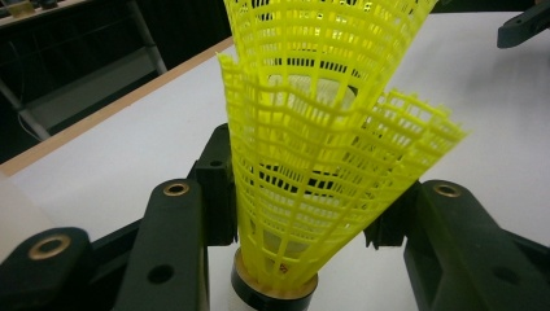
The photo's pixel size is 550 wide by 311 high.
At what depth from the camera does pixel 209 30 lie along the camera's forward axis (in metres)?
2.02

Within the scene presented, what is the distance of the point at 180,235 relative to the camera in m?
0.06

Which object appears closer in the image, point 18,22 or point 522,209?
point 522,209

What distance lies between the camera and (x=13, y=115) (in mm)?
1291

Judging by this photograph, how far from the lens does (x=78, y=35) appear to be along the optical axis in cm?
145.9

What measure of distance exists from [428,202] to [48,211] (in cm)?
31.5

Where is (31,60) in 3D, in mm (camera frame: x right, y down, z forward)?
(-1171, -460, 1345)

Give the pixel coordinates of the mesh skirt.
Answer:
(324, 130)

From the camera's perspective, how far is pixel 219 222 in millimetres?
86

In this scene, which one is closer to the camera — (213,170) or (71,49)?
(213,170)

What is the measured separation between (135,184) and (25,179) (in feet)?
0.49

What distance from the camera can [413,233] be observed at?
82mm

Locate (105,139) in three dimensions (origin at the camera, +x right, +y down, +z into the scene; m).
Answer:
(-0.212, -0.021, 0.350)

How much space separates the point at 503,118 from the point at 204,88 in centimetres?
35.7

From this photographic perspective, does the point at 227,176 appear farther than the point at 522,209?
No

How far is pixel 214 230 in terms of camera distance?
0.09 metres

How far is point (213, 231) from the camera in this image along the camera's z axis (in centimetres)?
8.7

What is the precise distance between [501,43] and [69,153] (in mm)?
454
